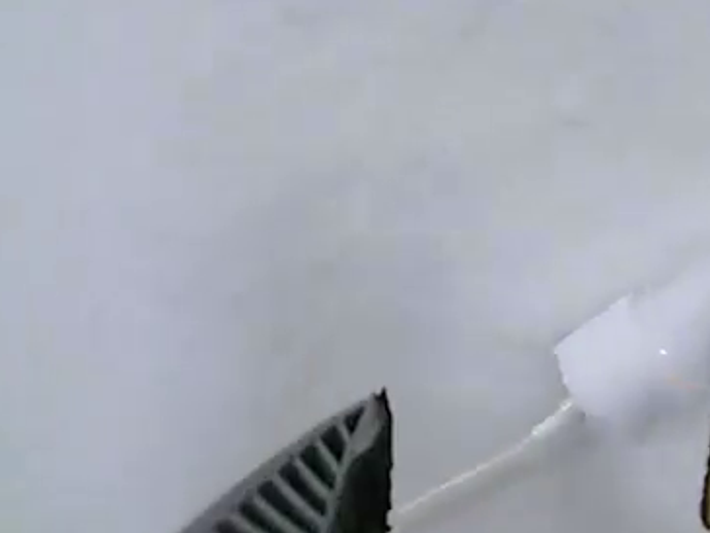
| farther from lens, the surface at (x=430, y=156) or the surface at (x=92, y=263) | The surface at (x=92, y=263). |
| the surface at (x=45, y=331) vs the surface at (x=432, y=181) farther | The surface at (x=45, y=331). |
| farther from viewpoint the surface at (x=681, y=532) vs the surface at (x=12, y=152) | The surface at (x=12, y=152). |
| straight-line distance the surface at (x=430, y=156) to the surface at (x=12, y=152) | 10.7 centimeters. |
